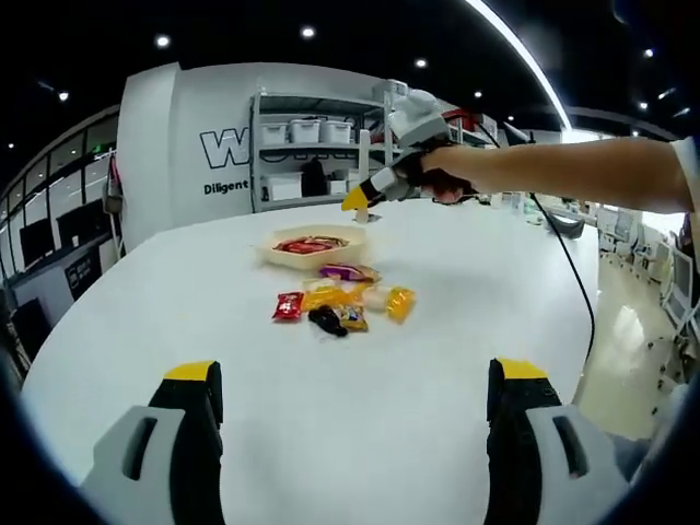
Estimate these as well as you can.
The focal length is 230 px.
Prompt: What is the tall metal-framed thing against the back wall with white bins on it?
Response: A shelving unit

Prompt: distance camera pixel (527, 296)
Answer in cm. Answer in JSON.
Response: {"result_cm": 25}

Prompt: Tell me if pixel (275, 316) is farther away than pixel (446, 417). Answer in JSON.
Response: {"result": true}

Prompt: Find out if pixel (179, 155) is farther than 400 centimeters from the camera
Answer in JSON.
Response: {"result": false}

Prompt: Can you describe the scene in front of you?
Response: A white table holds a pale tray with red items in it and a small pile of colorful wrapped packets beside it. A person's arm reaches in from the right, holding a gripper device with yellow tips. Behind the table are metal shelves with white bins and a white wall with lettering.

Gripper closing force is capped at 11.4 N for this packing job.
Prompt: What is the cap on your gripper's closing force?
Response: 11.4 N

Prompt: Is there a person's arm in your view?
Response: Yes, on the right.

Prompt: what is distance of the white round table near (164, 295) to the camera
Answer in cm. Answer in JSON.
Response: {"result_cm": 26}

